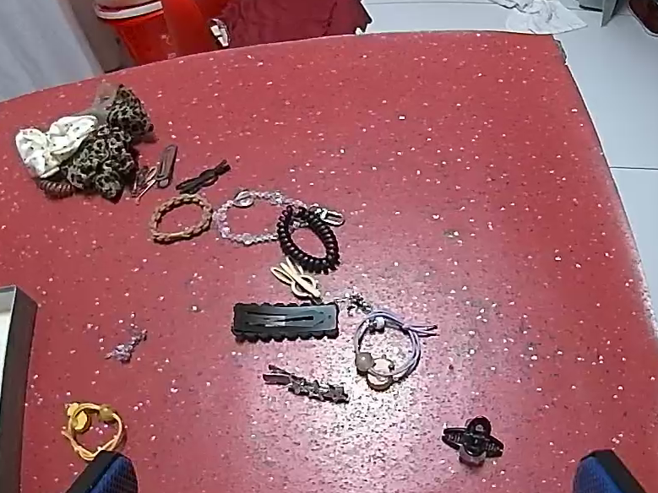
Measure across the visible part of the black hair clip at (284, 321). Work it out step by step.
True size ≈ 8.0 cm
Endpoints: (232, 322), (338, 321)
Size in pixels = √((338 − 232)² + (322 − 321)²) = 106 px
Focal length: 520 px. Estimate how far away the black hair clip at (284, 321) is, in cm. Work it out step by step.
Depth = focal length × true size / size in pixels = 520 × 8.0 / 106 = 39.2 cm
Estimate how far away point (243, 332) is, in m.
0.385
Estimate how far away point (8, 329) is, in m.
0.375
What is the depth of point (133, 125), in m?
0.476
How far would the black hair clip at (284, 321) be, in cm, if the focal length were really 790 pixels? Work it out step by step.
Depth = focal length × true size / size in pixels = 790 × 8.0 / 106 = 59.6 cm
